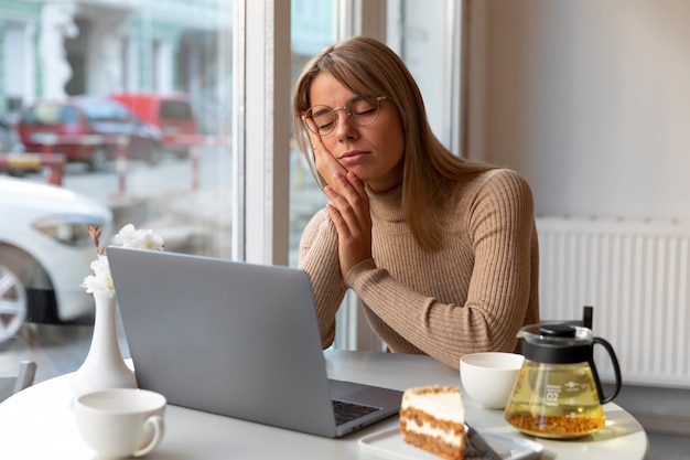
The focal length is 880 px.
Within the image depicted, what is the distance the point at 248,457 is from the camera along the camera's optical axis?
959 millimetres

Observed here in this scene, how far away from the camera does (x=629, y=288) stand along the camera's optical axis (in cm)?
333

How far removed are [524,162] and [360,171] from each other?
211 centimetres

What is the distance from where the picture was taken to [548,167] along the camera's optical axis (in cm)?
352

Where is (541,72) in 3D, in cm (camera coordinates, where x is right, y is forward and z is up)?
(78, 352, 63)

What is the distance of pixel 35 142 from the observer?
1.38 metres

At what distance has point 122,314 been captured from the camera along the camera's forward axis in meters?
1.12

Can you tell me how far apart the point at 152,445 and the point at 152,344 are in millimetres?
216

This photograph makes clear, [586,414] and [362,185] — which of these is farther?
[362,185]

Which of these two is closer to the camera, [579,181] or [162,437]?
[162,437]

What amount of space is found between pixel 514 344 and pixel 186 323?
0.59m

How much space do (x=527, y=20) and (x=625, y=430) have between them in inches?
107

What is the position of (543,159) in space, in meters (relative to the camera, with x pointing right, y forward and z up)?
(0.80, 3.53, 0.28)

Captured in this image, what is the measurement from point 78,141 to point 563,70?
2.43m

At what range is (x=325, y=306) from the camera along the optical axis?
157 cm

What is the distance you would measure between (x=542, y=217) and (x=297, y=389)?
2570 millimetres

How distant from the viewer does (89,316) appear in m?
1.58

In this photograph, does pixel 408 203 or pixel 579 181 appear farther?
pixel 579 181

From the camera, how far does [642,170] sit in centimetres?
339

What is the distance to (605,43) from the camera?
3.41 m

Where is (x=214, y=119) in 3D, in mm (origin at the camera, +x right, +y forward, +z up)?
(-280, 1890, 236)

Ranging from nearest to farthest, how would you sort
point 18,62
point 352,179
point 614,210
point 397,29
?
point 18,62
point 352,179
point 397,29
point 614,210

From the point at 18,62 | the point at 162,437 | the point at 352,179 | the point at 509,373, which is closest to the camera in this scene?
the point at 162,437
